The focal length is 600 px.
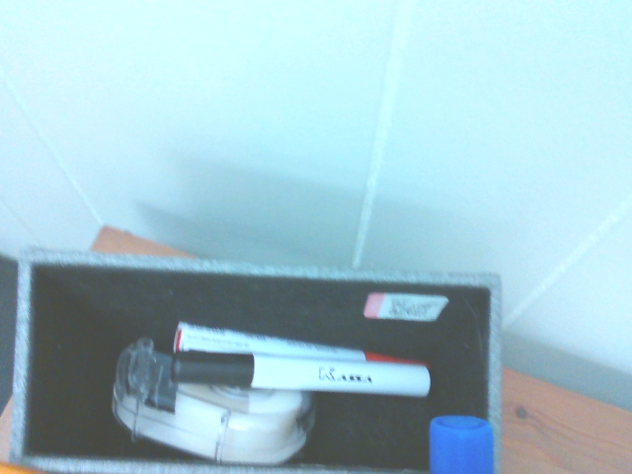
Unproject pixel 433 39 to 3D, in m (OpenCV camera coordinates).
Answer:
(0.038, -0.064, 0.194)

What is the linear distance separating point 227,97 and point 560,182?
0.460ft

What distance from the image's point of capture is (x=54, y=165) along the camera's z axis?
0.369m

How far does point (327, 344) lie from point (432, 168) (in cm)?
10.1

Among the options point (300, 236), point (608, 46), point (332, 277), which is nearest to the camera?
point (608, 46)

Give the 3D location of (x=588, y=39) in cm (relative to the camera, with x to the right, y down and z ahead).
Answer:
(7.9, -5.8, 17.5)

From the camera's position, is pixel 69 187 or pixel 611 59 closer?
pixel 611 59

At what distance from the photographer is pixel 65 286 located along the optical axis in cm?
24.1

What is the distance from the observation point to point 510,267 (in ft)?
0.968

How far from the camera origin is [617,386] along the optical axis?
1.187 ft

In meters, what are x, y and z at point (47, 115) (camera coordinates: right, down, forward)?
(-0.141, -0.065, 0.319)

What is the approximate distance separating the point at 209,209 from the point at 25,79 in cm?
11.7

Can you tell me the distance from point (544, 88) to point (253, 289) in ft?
0.414

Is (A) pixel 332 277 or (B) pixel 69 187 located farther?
(B) pixel 69 187

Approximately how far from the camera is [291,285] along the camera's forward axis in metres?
0.227

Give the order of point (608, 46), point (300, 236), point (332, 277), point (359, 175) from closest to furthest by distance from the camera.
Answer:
point (608, 46) → point (332, 277) → point (359, 175) → point (300, 236)

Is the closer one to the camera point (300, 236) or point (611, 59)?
point (611, 59)

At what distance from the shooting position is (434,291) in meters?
0.227

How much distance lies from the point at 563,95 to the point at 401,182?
86 millimetres

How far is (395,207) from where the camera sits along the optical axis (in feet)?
0.943

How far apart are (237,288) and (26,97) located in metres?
0.168

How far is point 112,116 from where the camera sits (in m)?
0.301

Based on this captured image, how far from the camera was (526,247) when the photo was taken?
0.276 meters
